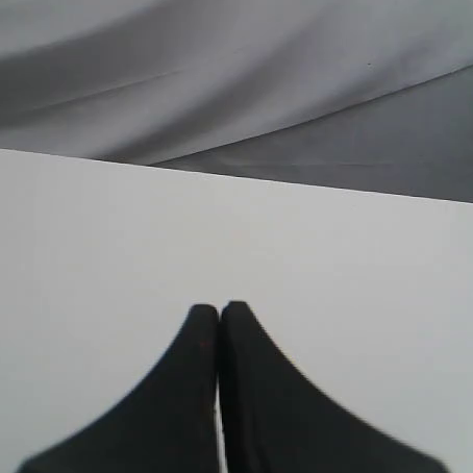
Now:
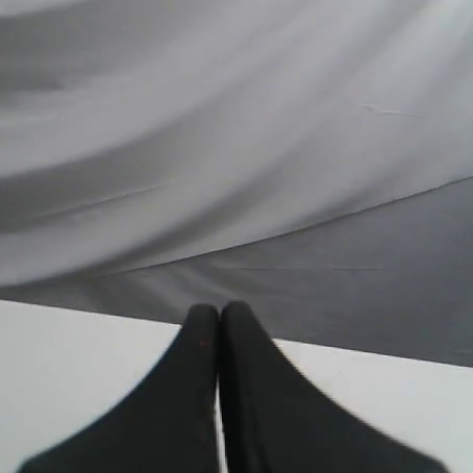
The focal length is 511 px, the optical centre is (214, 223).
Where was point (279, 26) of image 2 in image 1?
out of view
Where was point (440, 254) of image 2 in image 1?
[453, 148]
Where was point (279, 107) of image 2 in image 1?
out of view
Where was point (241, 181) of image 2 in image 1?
[249, 66]
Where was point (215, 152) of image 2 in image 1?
[222, 32]
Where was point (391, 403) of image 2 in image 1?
[408, 228]
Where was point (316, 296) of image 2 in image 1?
hidden
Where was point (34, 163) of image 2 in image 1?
[33, 44]
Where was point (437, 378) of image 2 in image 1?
[456, 213]
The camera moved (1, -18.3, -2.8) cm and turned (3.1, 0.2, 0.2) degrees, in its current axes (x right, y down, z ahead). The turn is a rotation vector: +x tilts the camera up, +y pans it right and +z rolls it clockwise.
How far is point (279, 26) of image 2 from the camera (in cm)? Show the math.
Match in image 1: out of view, so can't triangulate
Estimated depth ~ 100.5 cm
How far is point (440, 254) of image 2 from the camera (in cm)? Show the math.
Match in image 1: (453, 148)
Lens distortion: small
Without the rotation = (453, 148) rotated by (-3.1, -0.2, -0.2) degrees = (449, 175)
Disparity in y = 175 - 254 = -79 px
Pixels from centre = 175 - 223 = -48 px
Depth = (focal length * move down - pixels from centre * move ahead) / disparity = (511 * (-18.3) - (-48) * (-2.8)) / (-79) = (-9351.3 - 134.4) / (-79) = -9485.7 / (-79) = 120.1 cm
